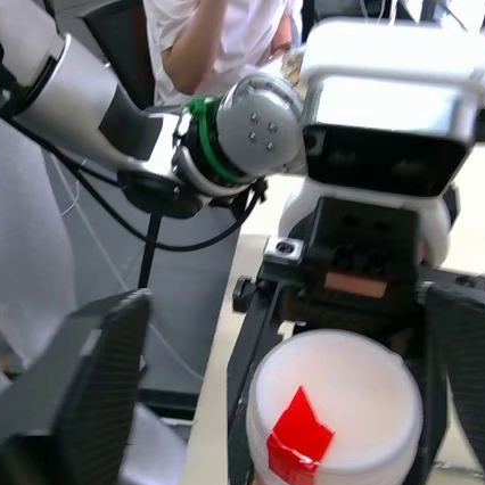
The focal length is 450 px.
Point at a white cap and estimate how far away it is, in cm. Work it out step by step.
Pixel: (358, 386)
Edges: (247, 424), (421, 424)
Span in pixels = 421 - 247 = 174 px
Physical span ~ 3.7 cm
Depth = focal length * physical span / span in pixels = 450 * 3.7 / 174 = 9.6 cm
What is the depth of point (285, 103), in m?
0.249
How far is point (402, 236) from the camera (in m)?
0.134
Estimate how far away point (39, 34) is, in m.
0.266
